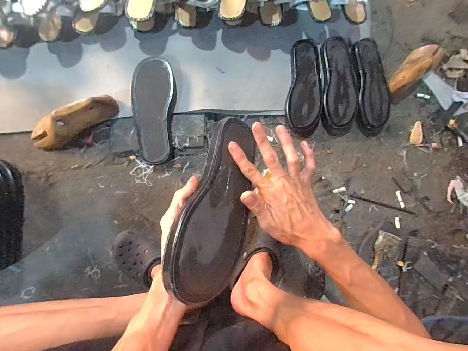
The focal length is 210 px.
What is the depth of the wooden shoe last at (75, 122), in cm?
49.2
